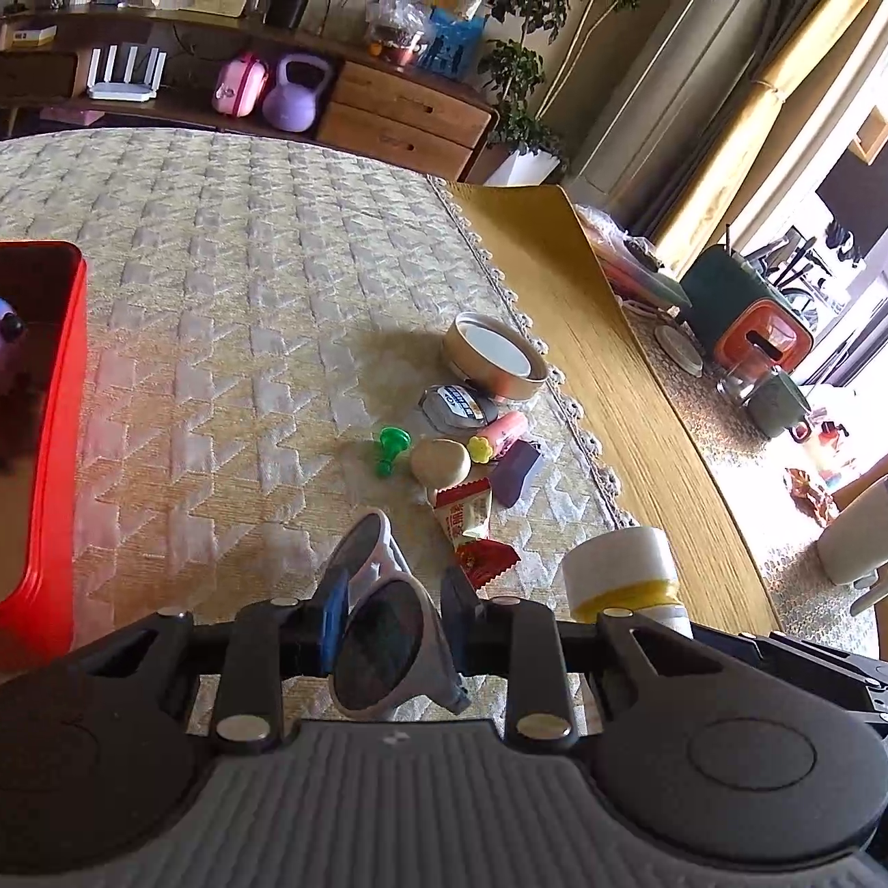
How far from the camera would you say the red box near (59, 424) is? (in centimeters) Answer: Depth: 15.8 cm.
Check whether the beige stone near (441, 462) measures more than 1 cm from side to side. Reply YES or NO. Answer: YES
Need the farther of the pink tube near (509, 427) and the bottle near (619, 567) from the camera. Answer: The pink tube is the farther one.
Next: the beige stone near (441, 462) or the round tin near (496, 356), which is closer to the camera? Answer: The beige stone.
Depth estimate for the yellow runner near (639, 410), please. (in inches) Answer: Maybe 16.9 in.
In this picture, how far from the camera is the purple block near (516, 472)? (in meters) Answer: I'd estimate 0.286 m.
